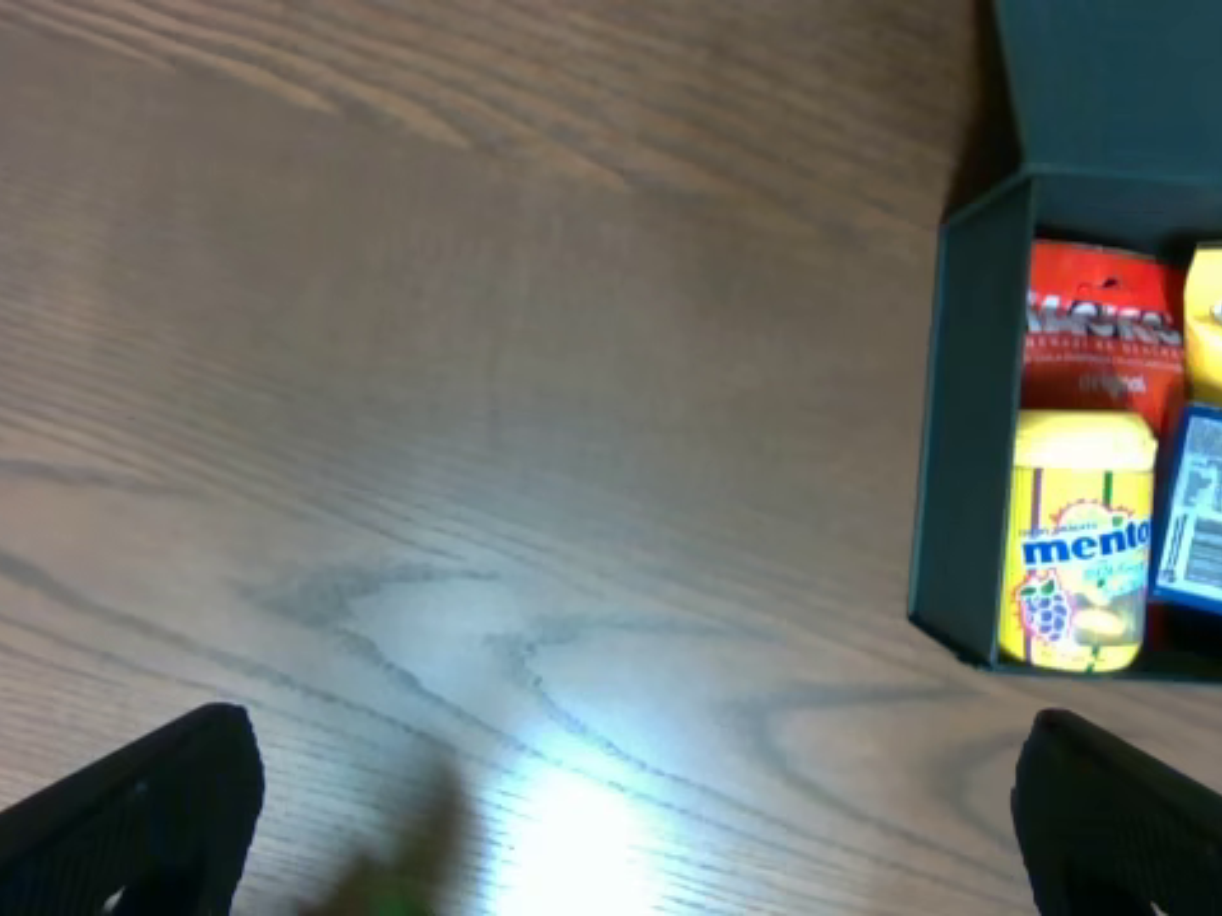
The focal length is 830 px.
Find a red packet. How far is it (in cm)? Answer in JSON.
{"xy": [1108, 293], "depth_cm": 34.4}
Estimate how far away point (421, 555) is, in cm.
37.6
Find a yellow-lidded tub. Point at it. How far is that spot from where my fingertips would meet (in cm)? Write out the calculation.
Where the fingertips would meet: at (621, 751), depth ≈ 9.5 cm
Yellow-lidded tub: at (1085, 449), depth ≈ 28.7 cm
Forward = object depth - fingertip depth = 28.7 - 9.5 = 19.2 cm
Right of the fingertips ≈ 16.0 cm
Down from the fingertips ≈ -3.7 cm
Straight-line distance = sqrt(forward^2 + right^2 + down^2) = sqrt(19.2^2 + 16.0^2 + (-3.7)^2) = 25.3 cm
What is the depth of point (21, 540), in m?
0.375
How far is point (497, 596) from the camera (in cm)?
37.7
